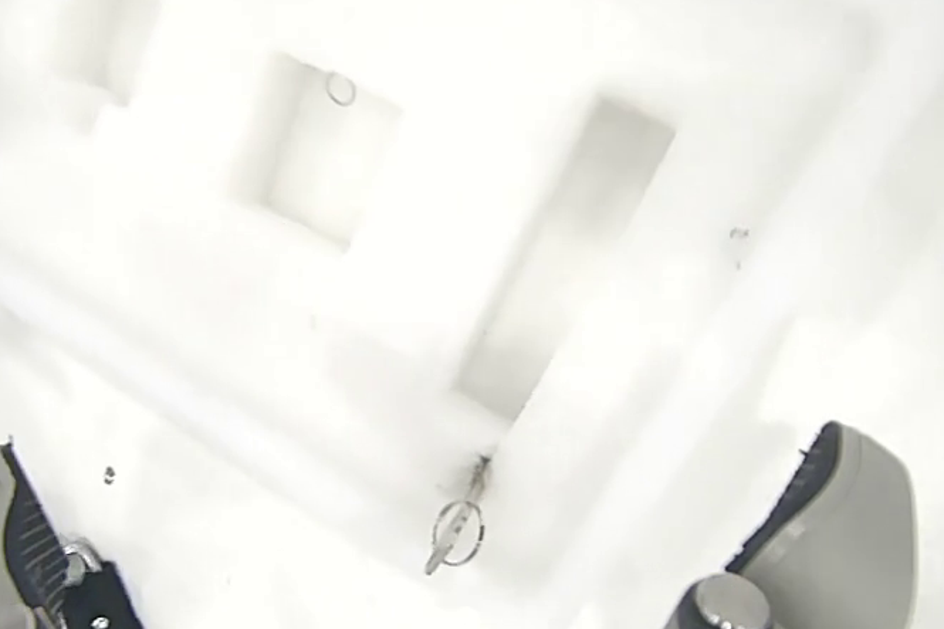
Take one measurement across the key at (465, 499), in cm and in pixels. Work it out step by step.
Real size: about 3.7 cm
Endpoints: (449, 566), (475, 461)
Apparent size = sqrt((475 - 449)^2 + (566 - 461)^2) = 108 px
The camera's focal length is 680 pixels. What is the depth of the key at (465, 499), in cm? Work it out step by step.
Depth = focal length * real size / apparent size = 680 * 3.7 / 108 = 23.3 cm
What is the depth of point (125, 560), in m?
0.327
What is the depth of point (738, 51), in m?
0.165
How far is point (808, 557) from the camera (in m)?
0.083
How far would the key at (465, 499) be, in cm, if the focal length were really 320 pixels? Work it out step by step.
Depth = focal length * real size / apparent size = 320 * 3.7 / 108 = 11.0 cm
